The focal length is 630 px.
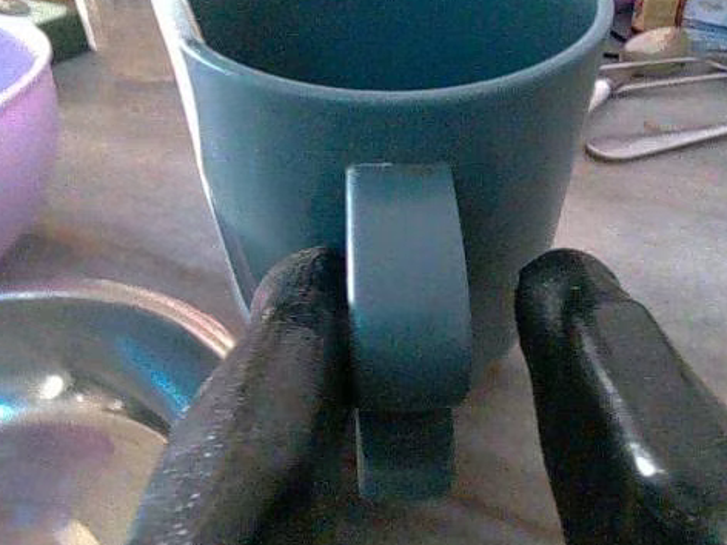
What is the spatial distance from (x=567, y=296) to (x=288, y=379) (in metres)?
0.040

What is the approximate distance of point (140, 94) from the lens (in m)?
0.307

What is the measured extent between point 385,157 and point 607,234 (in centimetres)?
13.7

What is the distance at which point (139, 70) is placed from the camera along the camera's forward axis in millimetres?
316

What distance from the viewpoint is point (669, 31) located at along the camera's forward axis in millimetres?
317

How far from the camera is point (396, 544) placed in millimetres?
126

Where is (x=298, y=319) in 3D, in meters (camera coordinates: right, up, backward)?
(-0.008, -0.006, -0.079)

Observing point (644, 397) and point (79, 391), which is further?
point (79, 391)

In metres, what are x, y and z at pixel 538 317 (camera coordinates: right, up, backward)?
(0.024, -0.006, -0.086)

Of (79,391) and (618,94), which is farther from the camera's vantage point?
(618,94)

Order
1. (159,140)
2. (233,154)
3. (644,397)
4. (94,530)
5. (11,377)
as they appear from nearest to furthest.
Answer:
1. (644,397)
2. (233,154)
3. (94,530)
4. (11,377)
5. (159,140)

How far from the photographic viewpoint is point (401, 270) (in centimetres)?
7.7

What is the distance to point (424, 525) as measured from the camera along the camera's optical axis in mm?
128

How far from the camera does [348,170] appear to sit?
3.60 inches

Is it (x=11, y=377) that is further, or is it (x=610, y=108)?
(x=610, y=108)

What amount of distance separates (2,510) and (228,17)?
0.110 meters

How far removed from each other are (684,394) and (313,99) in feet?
0.192

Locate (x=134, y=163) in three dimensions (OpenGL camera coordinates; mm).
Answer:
(-91, 43, -252)

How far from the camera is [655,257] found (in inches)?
7.58

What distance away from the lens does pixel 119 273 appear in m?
0.197

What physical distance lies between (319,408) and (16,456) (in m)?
0.102

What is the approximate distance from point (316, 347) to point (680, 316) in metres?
0.136

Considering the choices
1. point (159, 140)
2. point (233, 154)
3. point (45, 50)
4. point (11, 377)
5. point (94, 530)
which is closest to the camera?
point (233, 154)
